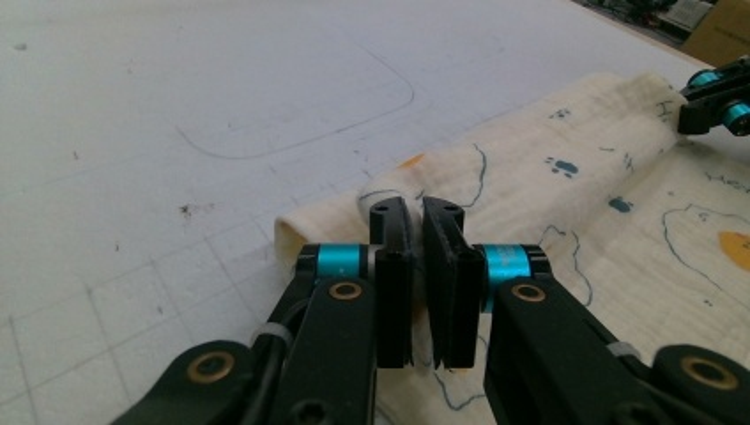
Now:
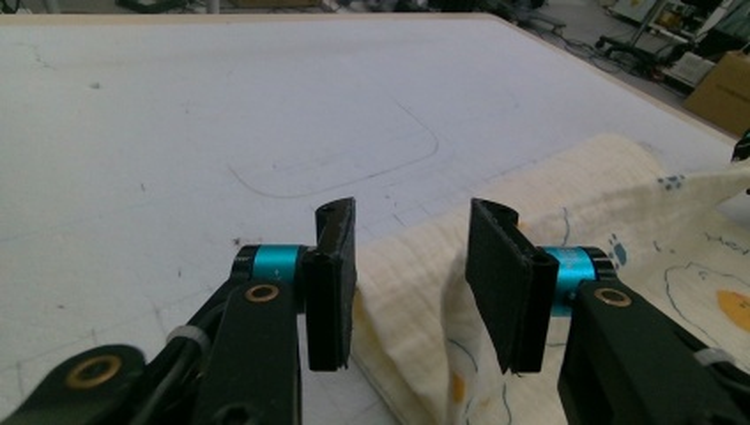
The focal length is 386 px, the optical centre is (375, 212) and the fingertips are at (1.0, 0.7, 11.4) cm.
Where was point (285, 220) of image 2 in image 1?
[241, 182]
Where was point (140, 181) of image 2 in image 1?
[72, 149]
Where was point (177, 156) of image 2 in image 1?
[117, 120]
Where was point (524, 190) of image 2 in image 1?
[507, 134]
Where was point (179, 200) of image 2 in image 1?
[118, 168]
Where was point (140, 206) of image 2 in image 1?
[72, 176]
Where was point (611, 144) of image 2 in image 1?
[604, 83]
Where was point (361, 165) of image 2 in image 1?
[328, 120]
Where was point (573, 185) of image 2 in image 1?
[563, 126]
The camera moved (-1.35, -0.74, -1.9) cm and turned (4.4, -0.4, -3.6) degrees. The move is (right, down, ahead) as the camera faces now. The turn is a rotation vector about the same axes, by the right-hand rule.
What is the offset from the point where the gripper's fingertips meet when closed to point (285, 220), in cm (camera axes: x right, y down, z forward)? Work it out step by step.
In image 1: (241, 182)
Lens distortion: small
Without the rotation = (241, 182) rotated by (-4.4, 0.4, 3.6) degrees = (246, 204)
Disparity in x = 246 - 285 = -39 px
Pixels from centre = 246 - 375 = -129 px
Depth = (focal length × move right - pixels from centre × move ahead) / disparity = (386 × (-1.35) - (-129) × (-1.9)) / (-39) = (-521.1 - 245.1) / (-39) = -766.2 / (-39) = 19.6 cm
Right of the camera = (x - centre x) × depth / focal length = (285 - 375) × 19.6 / 386 = -4.6 cm
Down from the camera = (y - centre y) × depth / focal length = (220 - 212) × 19.6 / 386 = 0.4 cm
Offset = (right, down, depth) - fingertips = (-4.6, 0.4, 19.6) - (1.0, 0.7, 11.4) = (-5.6, -0.3, 8.2) cm
Would the fingertips close on that exact spot? no
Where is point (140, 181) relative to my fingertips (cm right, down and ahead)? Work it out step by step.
In image 1: (72, 149)
Lens distortion: small
Without the rotation = (72, 149) rotated by (-4.4, 0.4, 3.6) degrees = (83, 161)
Disparity in x = 83 - 140 = -57 px
Pixels from centre = 83 - 375 = -292 px
Depth = (focal length × move right - pixels from centre × move ahead) / disparity = (386 × (-1.35) - (-292) × (-1.9)) / (-57) = (-521.1 - 554.8) / (-57) = -1075.9 / (-57) = 18.9 cm
Right of the camera = (x - centre x) × depth / focal length = (140 - 375) × 18.9 / 386 = -11.5 cm
Down from the camera = (y - centre y) × depth / focal length = (181 - 212) × 18.9 / 386 = -1.5 cm
Offset = (right, down, depth) - fingertips = (-11.5, -1.5, 18.9) - (1.0, 0.7, 11.4) = (-12.5, -2.2, 7.5) cm
Would the fingertips close on that exact spot? no
